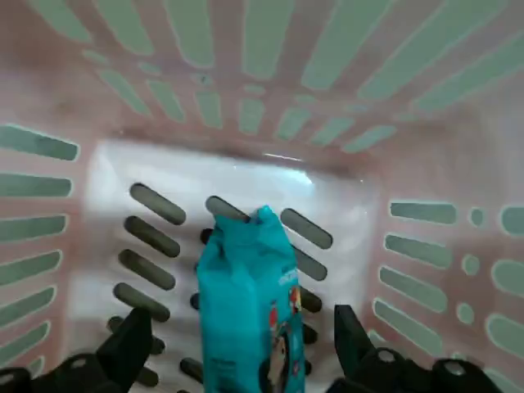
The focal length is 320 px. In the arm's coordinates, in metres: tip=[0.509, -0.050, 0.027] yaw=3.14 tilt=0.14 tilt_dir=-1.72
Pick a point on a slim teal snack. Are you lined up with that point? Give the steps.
Slim teal snack: at (245, 315)
Going straight down, the gripper lands at: (245, 308)
Offset right in the picture ≈ 0.001 m
Offset up in the picture ≈ 0.007 m (measured in the arm's xy plane; from this camera angle, the point appears below the landing spot)
Picture right, in the arm's axes = (cos(yaw), sin(yaw)) = (cos(3.14), sin(3.14)) = (-1.000, 0.002)
Picture up, in the arm's axes = (-sin(yaw), cos(yaw)) = (-0.002, -1.000)
Move = offset right × picture right + offset up × picture up = 0.001 × (-1.000, 0.002) + 0.007 × (-0.002, -1.000) = (-0.001, -0.007) m
Target = tip + move = (0.509, -0.050) + (-0.001, -0.007) = (0.508, -0.057) m
Length of the move = √((-0.001)² + (-0.007)²) = 0.007 m
Lined up (within 0.02 m)? 0.007 < 0.02, so yes
